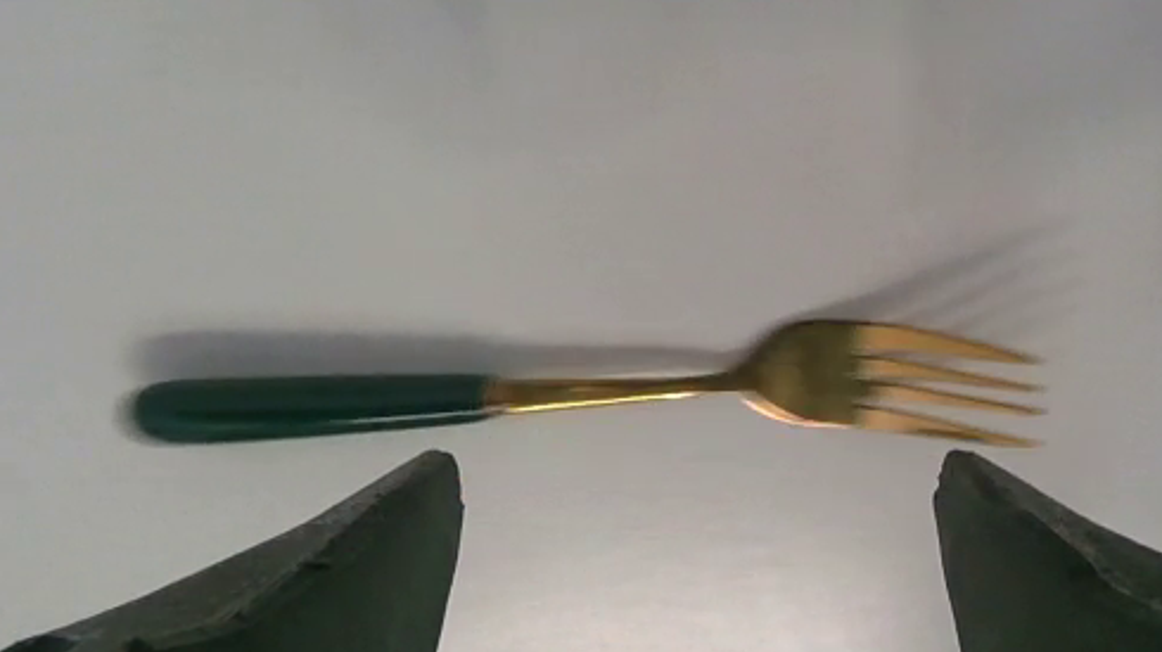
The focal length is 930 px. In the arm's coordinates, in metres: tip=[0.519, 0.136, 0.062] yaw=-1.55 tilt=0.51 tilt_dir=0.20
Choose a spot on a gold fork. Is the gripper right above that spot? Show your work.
Gold fork: pixel (819, 373)
Spot straight below the gripper: (718, 353)
Gap right in the picture ≈ 0.021 m
Gap up in the picture ≈ -0.003 m
Picture right, in the arm's axes = (cos(yaw), sin(yaw)) = (cos(-1.55), sin(-1.55)) = (0.021, -1.000)
Picture up, in the arm's axes = (-sin(yaw), cos(yaw)) = (1.000, 0.021)
Move = gap right × picture right + gap up × picture up = 0.021 × (0.021, -1.000) + (-0.003) × (1.000, 0.021) = (-0.003, -0.021) m
Target = tip + move = (0.519, 0.136) + (-0.003, -0.021) = (0.516, 0.115) m
Distance to move = √((-0.003)² + (-0.021)²) = 0.021 m
Lined up (within 0.02 m)? 0.021 ≥ 0.02, so no
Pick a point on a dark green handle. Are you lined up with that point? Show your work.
Dark green handle: pixel (328, 404)
Spot straight below the gripper: (718, 353)
Gap right in the picture ≈ -0.085 m
Gap up in the picture ≈ -0.014 m
Picture right, in the arm's axes = (cos(yaw), sin(yaw)) = (cos(-1.55), sin(-1.55)) = (0.021, -1.000)
Picture up, in the arm's axes = (-sin(yaw), cos(yaw)) = (1.000, 0.021)
Move = gap right × picture right + gap up × picture up = -0.085 × (0.021, -1.000) + (-0.014) × (1.000, 0.021) = (-0.016, 0.085) m
Target = tip + move = (0.519, 0.136) + (-0.016, 0.085) = (0.503, 0.221) m
Distance to move = √((-0.016)² + 0.085²) = 0.086 m
Lined up (within 0.02 m)? 0.086 ≥ 0.02, so no
